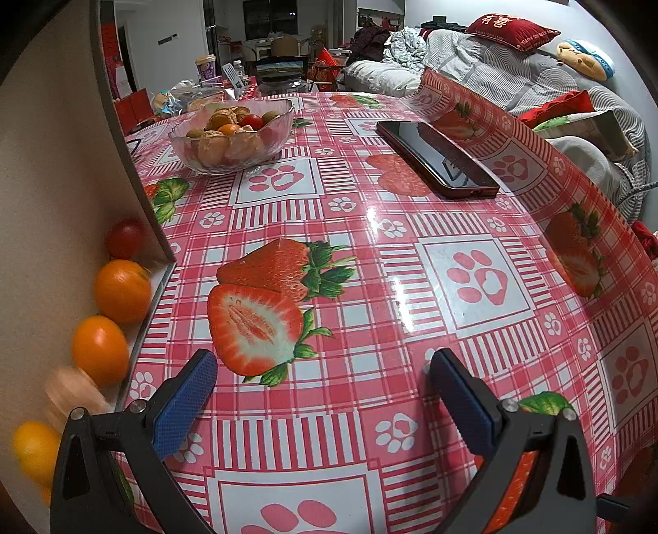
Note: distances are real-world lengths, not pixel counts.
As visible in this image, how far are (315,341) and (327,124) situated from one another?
10.89 inches

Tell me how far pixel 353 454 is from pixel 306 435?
0.021 meters

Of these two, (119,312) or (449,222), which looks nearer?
(119,312)

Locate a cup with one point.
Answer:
(206,68)

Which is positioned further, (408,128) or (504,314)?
(408,128)

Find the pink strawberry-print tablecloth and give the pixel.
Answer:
(370, 267)

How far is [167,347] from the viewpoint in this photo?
113 millimetres

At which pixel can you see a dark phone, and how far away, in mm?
[436,158], 210 mm

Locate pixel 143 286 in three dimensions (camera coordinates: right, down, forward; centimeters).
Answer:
(-9.5, 0.4, 10.9)

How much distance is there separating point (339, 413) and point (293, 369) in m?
0.029

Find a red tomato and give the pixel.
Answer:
(126, 238)

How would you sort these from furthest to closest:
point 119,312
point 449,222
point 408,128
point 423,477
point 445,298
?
point 408,128 > point 449,222 > point 445,298 > point 119,312 > point 423,477

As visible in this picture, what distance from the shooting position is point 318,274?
0.462 feet

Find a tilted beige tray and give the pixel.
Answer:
[49,197]

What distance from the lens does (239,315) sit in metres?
0.125

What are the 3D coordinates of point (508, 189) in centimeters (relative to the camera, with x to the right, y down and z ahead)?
(19.5, -9.5, 20.6)

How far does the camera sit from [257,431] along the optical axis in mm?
91

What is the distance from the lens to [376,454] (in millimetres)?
86

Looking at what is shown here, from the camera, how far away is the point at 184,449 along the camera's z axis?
8.3 centimetres

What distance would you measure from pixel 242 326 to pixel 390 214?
0.122 m

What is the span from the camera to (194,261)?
14.8 centimetres

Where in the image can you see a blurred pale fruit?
(72, 392)

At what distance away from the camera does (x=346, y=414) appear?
0.318 ft
